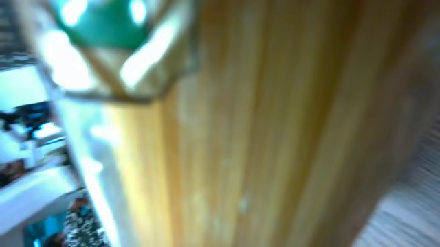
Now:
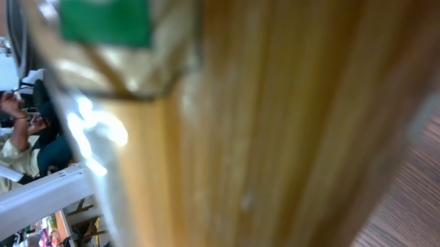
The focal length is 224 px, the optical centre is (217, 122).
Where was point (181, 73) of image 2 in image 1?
moved
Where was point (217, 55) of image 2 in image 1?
moved
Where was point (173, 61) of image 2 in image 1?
moved
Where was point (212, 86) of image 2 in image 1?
moved
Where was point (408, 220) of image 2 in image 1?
out of view
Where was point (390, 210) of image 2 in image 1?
[414, 187]
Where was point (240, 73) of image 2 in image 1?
moved
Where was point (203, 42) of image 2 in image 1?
moved
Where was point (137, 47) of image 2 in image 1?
moved
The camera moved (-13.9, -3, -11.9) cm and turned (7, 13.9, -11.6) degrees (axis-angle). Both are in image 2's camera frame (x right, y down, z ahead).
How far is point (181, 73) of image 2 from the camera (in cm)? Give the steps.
Match in image 1: it moved, so can't triangulate
Depth: about 6.7 cm
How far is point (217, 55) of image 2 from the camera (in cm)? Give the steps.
Match in image 1: it moved, so can't triangulate
Depth: about 6.5 cm
